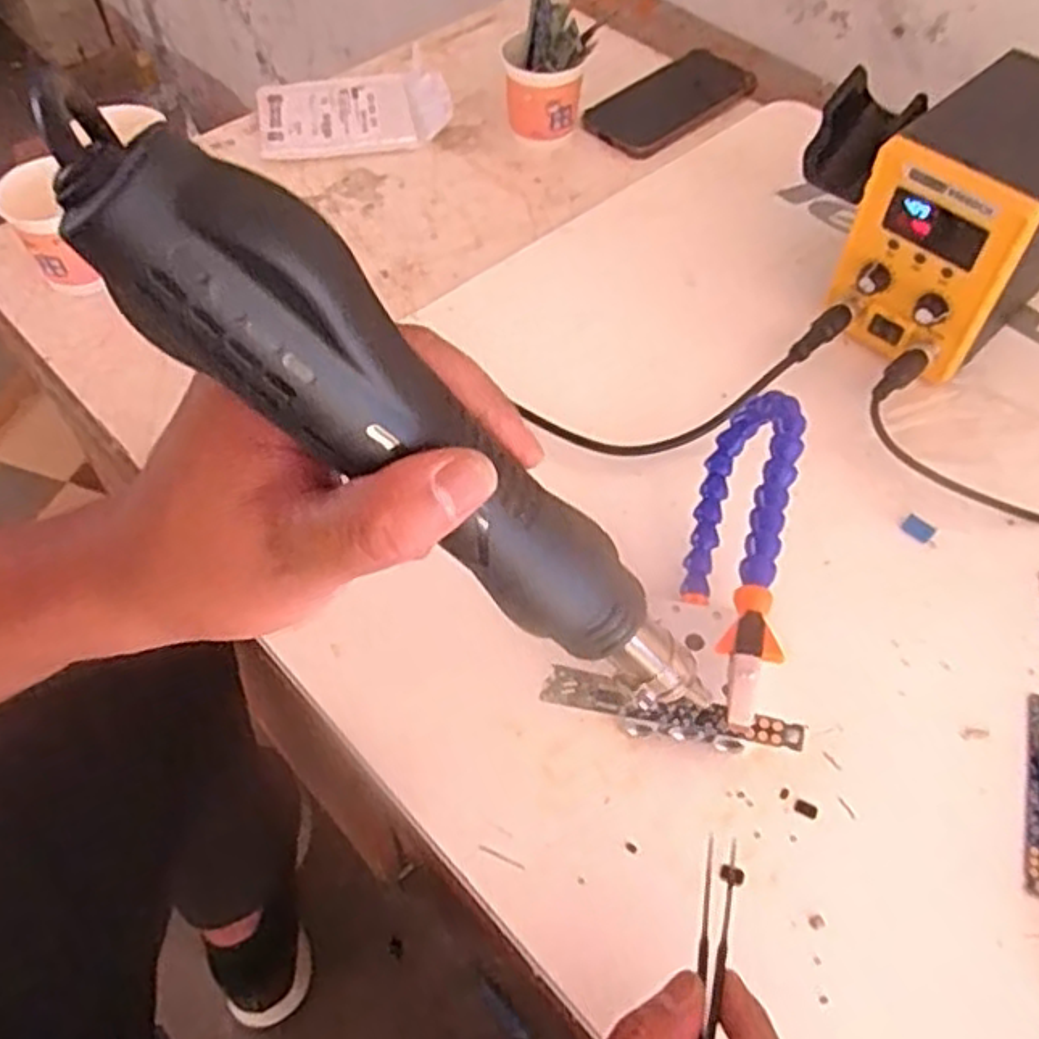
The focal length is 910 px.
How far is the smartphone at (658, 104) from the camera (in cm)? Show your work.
Opposite edges: (603, 141), (736, 65)
Real size parallel to the image plane ≈ 13.4 cm
Size in pixels = sqrt((736 - 603)^2 + (141 - 65)^2) = 153 px
Distance = focal length * real size / size in pixels = 910 * 13.4 / 153 = 79.7 cm
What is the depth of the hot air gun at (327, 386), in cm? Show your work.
Opposite edges: (56, 170), (695, 665)
Real size parallel to the image plane ≈ 22.3 cm
Size in pixels = sqrt((695 - 56)^2 + (665 - 170)^2) = 808 px
Distance = focal length * real size / size in pixels = 910 * 22.3 / 808 = 25.1 cm
